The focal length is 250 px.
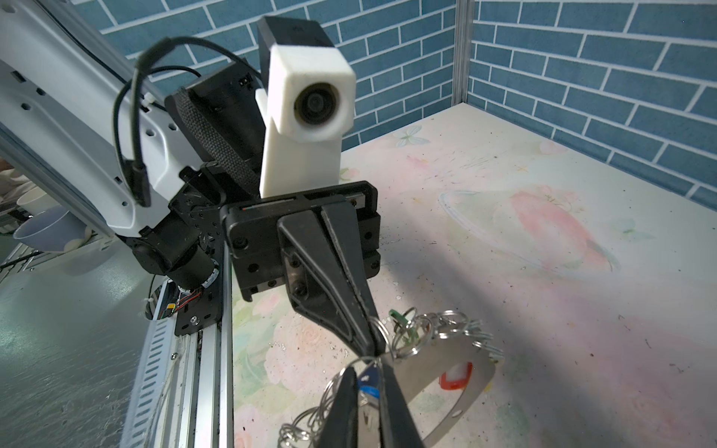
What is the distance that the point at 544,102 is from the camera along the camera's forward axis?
1.853 ft

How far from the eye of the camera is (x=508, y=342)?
300 mm

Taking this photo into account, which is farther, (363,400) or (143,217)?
(143,217)

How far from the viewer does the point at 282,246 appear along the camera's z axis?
0.129 m

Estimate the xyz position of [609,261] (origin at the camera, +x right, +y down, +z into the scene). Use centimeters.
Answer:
(33.3, 3.3, 34.4)

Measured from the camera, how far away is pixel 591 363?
10.71 inches

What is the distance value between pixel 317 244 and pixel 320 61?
0.233 ft

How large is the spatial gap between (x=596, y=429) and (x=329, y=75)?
0.354 m

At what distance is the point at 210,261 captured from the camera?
1.444ft

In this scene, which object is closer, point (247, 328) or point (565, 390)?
point (565, 390)

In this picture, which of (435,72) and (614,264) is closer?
(614,264)

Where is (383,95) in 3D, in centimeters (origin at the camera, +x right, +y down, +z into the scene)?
(5.4, -36.4, 70.7)

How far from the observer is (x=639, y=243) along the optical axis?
35.3 centimetres

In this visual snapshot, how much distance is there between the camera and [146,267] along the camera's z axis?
0.375 meters

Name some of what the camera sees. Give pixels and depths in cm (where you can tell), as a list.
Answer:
- keyring (477, 372)
- blue key (369, 382): 7.9 cm

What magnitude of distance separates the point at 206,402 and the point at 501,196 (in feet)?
1.788

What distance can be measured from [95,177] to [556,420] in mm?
530

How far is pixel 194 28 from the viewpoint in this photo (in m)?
0.493
